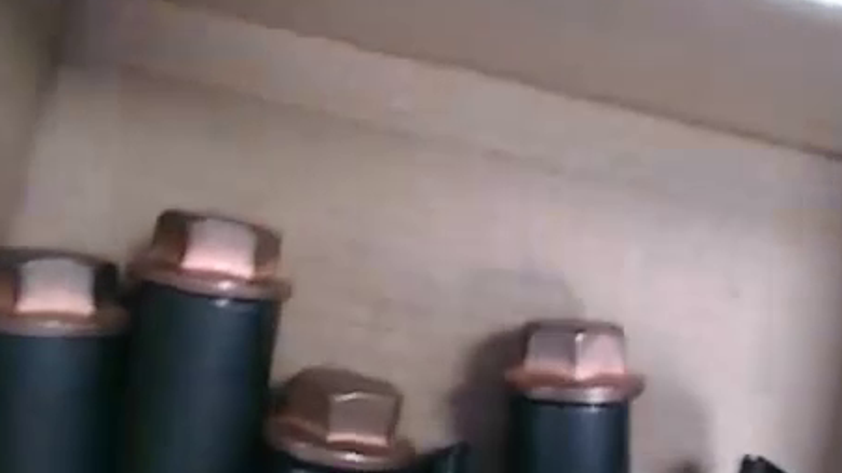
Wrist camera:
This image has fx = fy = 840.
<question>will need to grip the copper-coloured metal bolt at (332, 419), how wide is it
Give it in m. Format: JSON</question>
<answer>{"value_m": 0.015}</answer>
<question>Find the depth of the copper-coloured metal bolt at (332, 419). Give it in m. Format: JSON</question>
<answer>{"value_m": 0.103}</answer>
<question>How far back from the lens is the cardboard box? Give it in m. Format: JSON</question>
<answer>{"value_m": 0.118}</answer>
